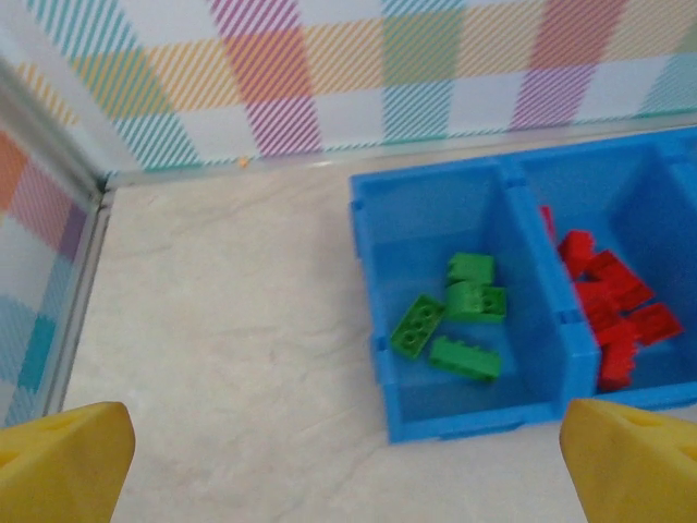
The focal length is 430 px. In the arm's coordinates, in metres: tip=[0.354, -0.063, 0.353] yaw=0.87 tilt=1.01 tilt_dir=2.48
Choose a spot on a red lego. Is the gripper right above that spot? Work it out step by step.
Red lego: pixel (655, 321)
Going straight down, the gripper lands at: (368, 501)
Gap right in the picture ≈ 0.284 m
Gap up in the picture ≈ 0.147 m
Picture right, in the arm's axes = (cos(yaw), sin(yaw)) = (cos(0.87), sin(0.87)) = (0.645, 0.764)
Picture up, in the arm's axes = (-sin(yaw), cos(yaw)) = (-0.764, 0.645)
Move = gap right * picture right + gap up * picture up = 0.284 * (0.645, 0.764) + 0.147 * (-0.764, 0.645) = (0.071, 0.312) m
New position = tip + move = (0.354, -0.063) + (0.071, 0.312) = (0.425, 0.249) m
Length of the move = sqrt(0.071^2 + 0.312^2) = 0.320 m
Lined up (within 0.02 m)? 0.320 >= 0.02, so no
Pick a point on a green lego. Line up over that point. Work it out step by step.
Green lego: pixel (422, 318)
Going straight down, the gripper lands at: (368, 501)
Gap right in the picture ≈ 0.060 m
Gap up in the picture ≈ 0.161 m
Picture right, in the arm's axes = (cos(yaw), sin(yaw)) = (cos(0.87), sin(0.87)) = (0.645, 0.764)
Picture up, in the arm's axes = (-sin(yaw), cos(yaw)) = (-0.764, 0.645)
Move = gap right * picture right + gap up * picture up = 0.060 * (0.645, 0.764) + 0.161 * (-0.764, 0.645) = (-0.084, 0.150) m
New position = tip + move = (0.354, -0.063) + (-0.084, 0.150) = (0.270, 0.087) m
Length of the move = sqrt((-0.084)^2 + 0.150^2) = 0.172 m
Lined up to begin with (within 0.02 m)? 0.172 >= 0.02, so no
